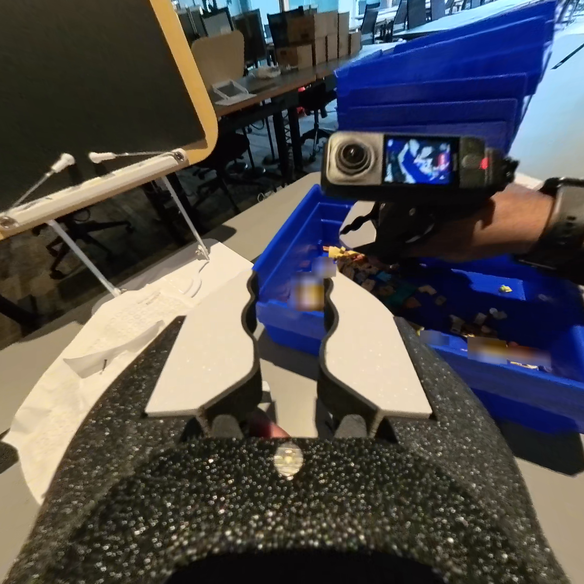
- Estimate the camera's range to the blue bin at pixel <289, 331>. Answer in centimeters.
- I'd say 24.7 cm.
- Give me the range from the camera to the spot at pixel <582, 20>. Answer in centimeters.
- Maybe 379.9 cm.
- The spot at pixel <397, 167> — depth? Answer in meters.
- 0.167 m.
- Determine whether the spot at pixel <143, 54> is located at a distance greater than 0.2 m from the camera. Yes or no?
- Yes.
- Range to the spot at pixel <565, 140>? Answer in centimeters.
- Looks like 56.1 cm.
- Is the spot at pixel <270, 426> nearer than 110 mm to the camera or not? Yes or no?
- No.
